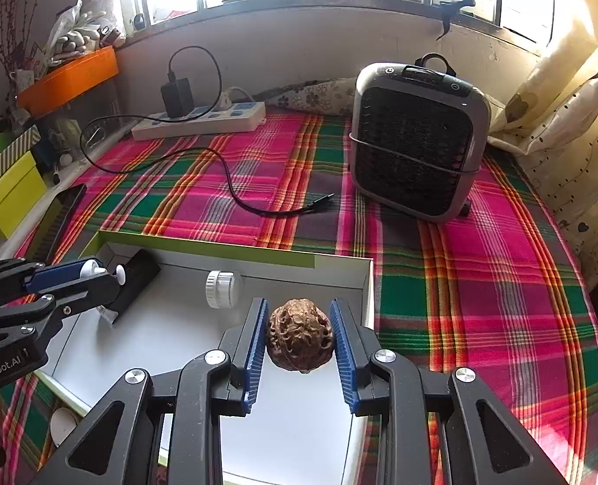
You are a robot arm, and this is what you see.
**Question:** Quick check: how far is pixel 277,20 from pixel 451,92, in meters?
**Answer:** Straight line: 0.373m.

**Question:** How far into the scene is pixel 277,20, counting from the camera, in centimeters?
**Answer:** Pixel 277,20 sits about 34.7cm away.

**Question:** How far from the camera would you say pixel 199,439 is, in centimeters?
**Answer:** Maybe 4.7cm.

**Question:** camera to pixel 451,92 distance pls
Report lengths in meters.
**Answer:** 0.147m from the camera.

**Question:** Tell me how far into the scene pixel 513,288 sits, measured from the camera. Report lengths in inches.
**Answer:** 7.0in from the camera.

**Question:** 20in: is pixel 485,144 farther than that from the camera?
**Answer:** no

